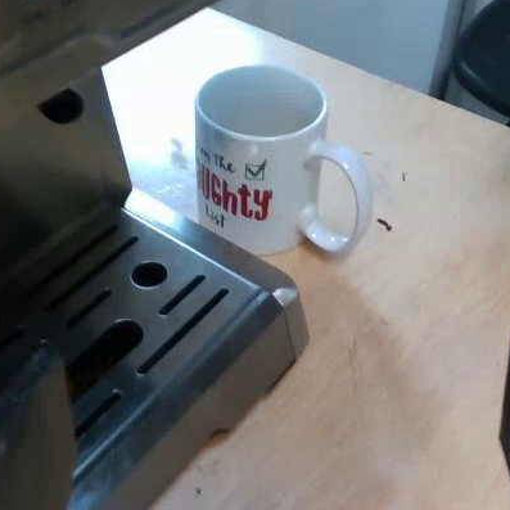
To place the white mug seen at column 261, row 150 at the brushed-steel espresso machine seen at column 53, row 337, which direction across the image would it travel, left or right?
left
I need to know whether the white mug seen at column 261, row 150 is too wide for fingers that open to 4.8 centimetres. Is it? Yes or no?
Yes
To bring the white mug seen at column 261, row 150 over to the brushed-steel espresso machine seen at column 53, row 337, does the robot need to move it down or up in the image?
down
